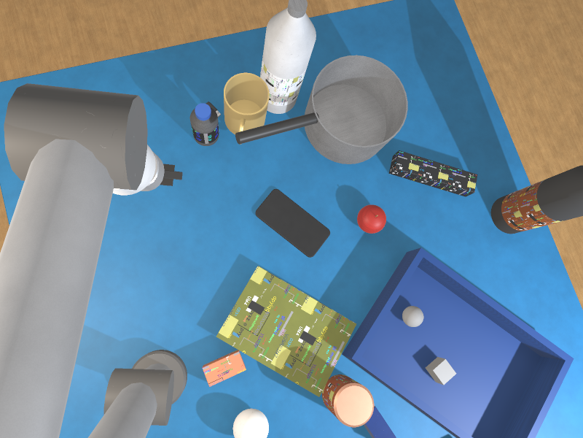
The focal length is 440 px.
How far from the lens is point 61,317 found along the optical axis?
0.276 meters

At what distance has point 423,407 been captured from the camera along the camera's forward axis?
0.827m

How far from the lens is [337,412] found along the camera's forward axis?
771 millimetres

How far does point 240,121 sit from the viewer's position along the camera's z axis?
86.5 centimetres

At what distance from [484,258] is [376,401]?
0.394 metres

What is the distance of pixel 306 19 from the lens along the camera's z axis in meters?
0.721

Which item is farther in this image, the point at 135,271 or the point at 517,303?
the point at 517,303

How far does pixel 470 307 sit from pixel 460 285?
0.094m

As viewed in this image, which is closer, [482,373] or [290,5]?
[290,5]

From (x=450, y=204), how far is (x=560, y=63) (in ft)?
5.826

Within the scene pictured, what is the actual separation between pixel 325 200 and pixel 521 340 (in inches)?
20.33

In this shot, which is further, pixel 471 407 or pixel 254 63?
pixel 254 63

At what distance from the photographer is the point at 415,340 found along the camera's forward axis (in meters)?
0.923

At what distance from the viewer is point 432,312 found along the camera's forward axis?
36.99 inches

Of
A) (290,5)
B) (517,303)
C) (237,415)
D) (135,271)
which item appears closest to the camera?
(290,5)

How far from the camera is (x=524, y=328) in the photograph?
884 millimetres

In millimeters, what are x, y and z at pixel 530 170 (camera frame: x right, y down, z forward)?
(1143, -231, 2100)

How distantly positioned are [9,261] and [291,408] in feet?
2.307

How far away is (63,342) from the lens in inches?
10.75

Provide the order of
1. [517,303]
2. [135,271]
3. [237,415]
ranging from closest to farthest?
1. [237,415]
2. [135,271]
3. [517,303]

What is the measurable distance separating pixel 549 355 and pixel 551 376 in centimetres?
4.3

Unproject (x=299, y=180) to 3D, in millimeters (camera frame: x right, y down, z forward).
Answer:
(18, -83, 959)

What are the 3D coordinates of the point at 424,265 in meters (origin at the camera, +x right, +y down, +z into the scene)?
(0.278, 0.097, 0.920)
